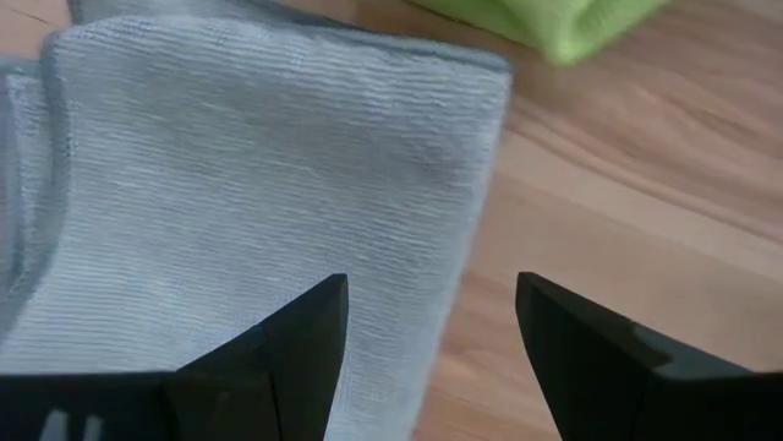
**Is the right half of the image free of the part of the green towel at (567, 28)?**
No

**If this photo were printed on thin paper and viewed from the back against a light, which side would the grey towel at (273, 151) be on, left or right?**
Right

